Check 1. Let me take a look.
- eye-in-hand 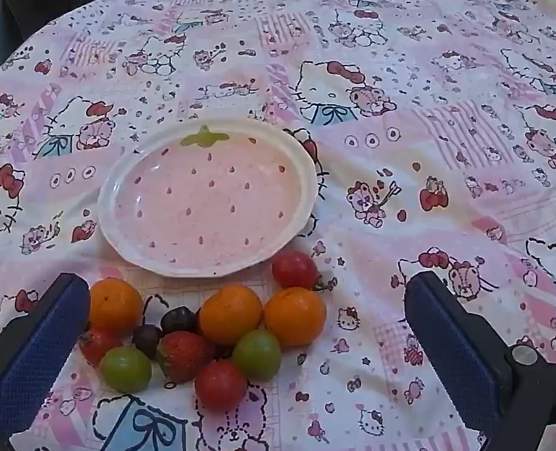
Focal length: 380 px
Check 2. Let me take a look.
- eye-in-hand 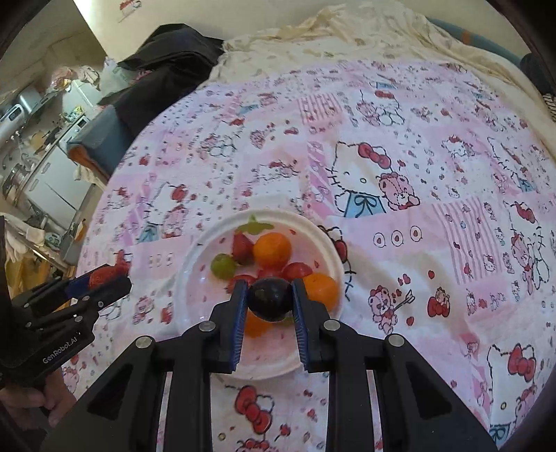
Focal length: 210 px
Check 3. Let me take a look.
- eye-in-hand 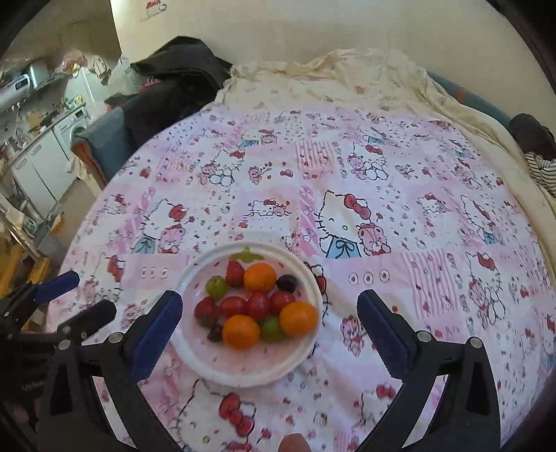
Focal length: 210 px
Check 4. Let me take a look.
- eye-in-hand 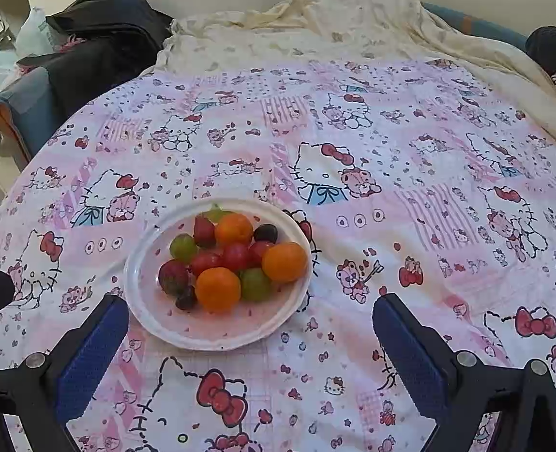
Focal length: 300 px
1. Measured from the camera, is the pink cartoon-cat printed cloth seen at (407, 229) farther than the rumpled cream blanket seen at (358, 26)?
nope
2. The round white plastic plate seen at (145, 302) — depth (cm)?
around 27.8cm
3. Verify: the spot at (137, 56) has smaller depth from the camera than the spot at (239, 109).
nope
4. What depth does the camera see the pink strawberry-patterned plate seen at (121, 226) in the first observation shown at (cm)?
around 31.9cm
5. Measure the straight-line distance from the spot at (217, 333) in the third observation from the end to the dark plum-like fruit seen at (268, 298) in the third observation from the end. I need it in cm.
around 4.1cm
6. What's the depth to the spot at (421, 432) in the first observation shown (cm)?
around 19.6cm
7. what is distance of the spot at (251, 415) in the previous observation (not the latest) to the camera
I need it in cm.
around 17.6cm
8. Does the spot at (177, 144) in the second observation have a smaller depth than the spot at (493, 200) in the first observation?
nope
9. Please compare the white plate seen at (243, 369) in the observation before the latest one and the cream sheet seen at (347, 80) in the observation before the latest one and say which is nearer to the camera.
the white plate
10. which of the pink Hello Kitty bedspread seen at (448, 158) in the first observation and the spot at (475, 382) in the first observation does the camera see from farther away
the pink Hello Kitty bedspread seen at (448, 158) in the first observation
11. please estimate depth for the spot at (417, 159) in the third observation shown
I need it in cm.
around 41.6cm
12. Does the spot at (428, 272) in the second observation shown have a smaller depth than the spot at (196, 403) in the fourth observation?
yep
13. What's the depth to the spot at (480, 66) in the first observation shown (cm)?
around 44.4cm
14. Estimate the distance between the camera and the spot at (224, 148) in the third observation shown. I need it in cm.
around 50.8cm
